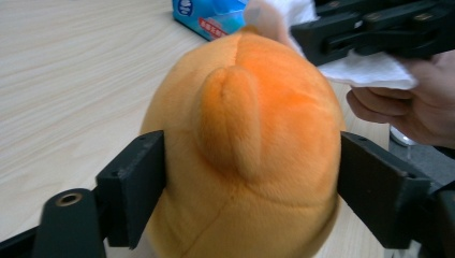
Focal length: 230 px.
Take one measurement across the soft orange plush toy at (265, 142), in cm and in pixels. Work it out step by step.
Actual span ≈ 6.4 cm
Endpoints: (165, 142), (339, 142)
Span in the image = 339 − 165 = 174 px
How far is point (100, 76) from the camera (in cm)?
25.1
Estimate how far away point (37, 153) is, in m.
0.177
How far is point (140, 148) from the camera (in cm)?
7.6
